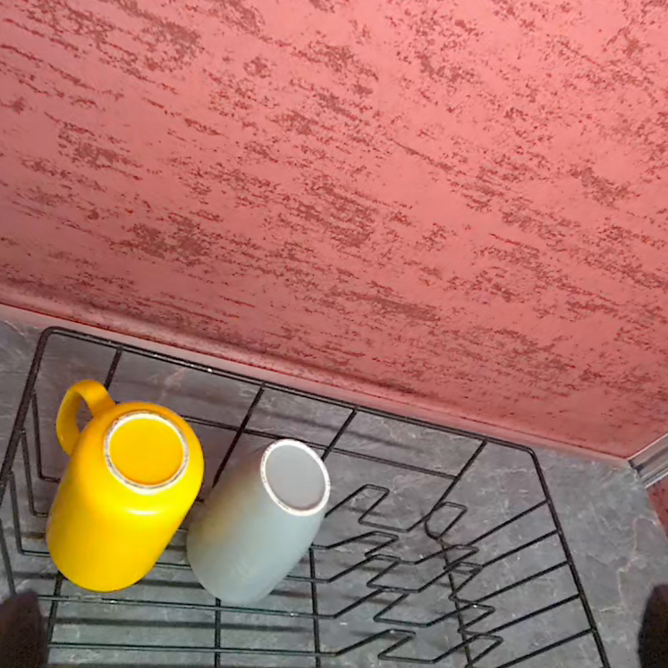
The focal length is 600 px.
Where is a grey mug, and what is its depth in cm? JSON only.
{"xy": [257, 536], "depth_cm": 39.4}
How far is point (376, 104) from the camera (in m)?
0.447
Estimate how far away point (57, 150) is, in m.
0.446
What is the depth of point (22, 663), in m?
0.087
